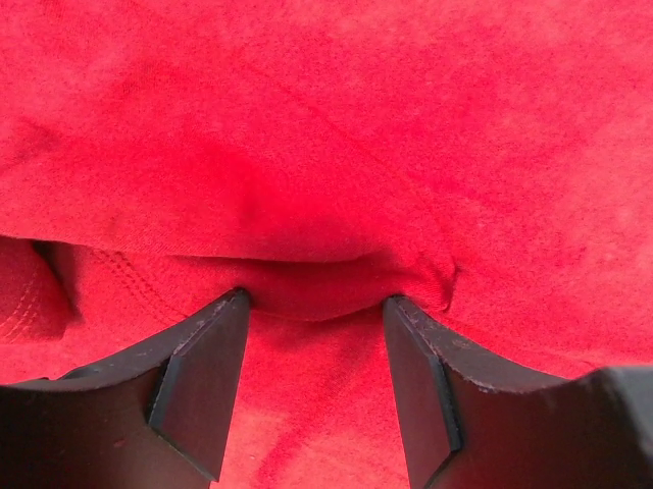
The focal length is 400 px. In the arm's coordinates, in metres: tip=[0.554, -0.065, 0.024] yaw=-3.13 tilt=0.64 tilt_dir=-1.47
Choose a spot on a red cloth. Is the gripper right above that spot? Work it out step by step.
Red cloth: at (327, 132)
Going straight down, the gripper lands at: (313, 293)
Error right in the image ≈ 0.006 m
Error up in the image ≈ 0.058 m
Image right, in the arm's axes = (cos(yaw), sin(yaw)) = (cos(-3.13), sin(-3.13)) = (-1.000, -0.012)
Image up, in the arm's axes = (-sin(yaw), cos(yaw)) = (0.012, -1.000)
Move = error right × image right + error up × image up = 0.006 × (-1.000, -0.012) + 0.058 × (0.012, -1.000) = (-0.005, -0.058) m
New position = tip + move = (0.554, -0.065) + (-0.005, -0.058) = (0.549, -0.123) m
Distance to move = √((-0.005)² + (-0.058)²) = 0.058 m
Lined up (within 0.02 m)? 0.058 ≥ 0.02, so no
